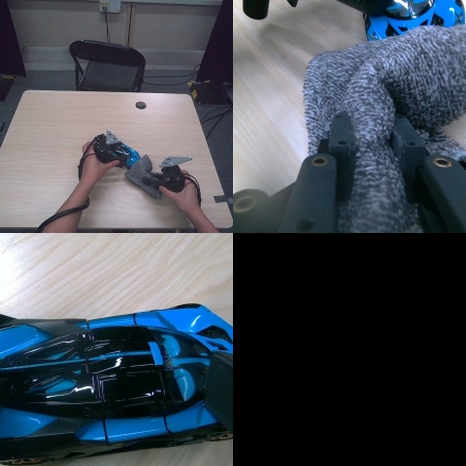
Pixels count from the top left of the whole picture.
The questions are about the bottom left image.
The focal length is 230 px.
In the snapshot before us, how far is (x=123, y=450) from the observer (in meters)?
0.106

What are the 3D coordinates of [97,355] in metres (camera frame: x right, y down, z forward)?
(-0.008, 0.002, 0.091)

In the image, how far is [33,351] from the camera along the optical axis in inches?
3.50

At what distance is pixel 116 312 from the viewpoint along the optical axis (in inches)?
6.23

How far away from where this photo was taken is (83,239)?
20.0 cm

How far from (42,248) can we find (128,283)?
0.080 m

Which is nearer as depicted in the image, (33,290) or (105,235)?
(33,290)

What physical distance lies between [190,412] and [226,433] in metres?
0.016

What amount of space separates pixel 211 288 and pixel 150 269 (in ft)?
0.151

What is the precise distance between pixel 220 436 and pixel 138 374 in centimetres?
4.7

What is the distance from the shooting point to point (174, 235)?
215 mm

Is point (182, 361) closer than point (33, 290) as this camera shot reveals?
Yes

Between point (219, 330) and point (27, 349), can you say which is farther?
point (219, 330)

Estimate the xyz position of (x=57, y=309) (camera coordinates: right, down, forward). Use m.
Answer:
(-0.040, -0.028, 0.154)

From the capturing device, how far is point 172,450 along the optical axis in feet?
0.382

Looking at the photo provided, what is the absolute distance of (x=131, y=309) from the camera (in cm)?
16.1

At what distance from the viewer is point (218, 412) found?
0.290 ft
